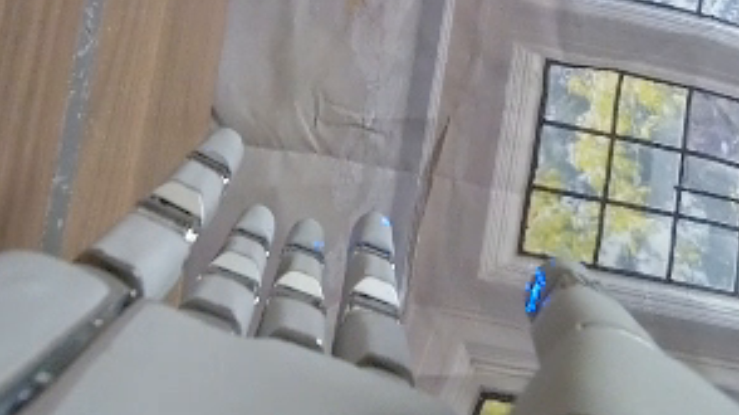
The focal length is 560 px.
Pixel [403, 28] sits 20.1 in from the camera.
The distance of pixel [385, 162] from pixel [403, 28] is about 4.5 in.
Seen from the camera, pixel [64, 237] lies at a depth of 9.1 in.
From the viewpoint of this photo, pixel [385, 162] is 19.6 in away.
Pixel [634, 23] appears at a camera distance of 20.9 in.
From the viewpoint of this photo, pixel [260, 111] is 19.6 in away.
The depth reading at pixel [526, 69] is 20.2 in.
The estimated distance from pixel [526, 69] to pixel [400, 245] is 7.3 in.
